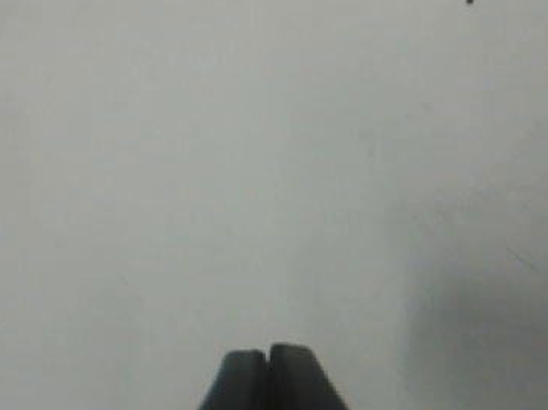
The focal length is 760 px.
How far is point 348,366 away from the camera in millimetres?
178

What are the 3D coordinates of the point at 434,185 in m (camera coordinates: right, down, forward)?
(0.037, -0.005, 0.176)

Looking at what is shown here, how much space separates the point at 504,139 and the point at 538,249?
2.5 centimetres

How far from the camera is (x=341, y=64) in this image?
0.19 metres

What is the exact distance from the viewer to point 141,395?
0.652ft

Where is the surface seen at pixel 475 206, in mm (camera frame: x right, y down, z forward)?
(45, 0, 171)

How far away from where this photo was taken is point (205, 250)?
0.645 feet

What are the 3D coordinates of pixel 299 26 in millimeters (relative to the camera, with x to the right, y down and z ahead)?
(7, -46, 195)

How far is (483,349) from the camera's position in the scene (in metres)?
0.17

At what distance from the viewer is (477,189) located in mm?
172

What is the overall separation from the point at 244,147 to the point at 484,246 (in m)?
0.07

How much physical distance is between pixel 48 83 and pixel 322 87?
0.09 m

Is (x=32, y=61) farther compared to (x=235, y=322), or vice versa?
(x=32, y=61)

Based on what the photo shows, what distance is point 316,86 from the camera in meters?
0.19

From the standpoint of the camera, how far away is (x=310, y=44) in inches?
7.61

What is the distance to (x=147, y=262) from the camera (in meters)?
0.20

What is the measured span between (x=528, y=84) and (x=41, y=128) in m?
0.14

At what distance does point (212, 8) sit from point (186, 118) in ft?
0.10

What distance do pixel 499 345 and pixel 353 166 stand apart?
5.3cm

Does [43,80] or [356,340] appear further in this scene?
[43,80]

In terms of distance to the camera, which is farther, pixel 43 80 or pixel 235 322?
pixel 43 80
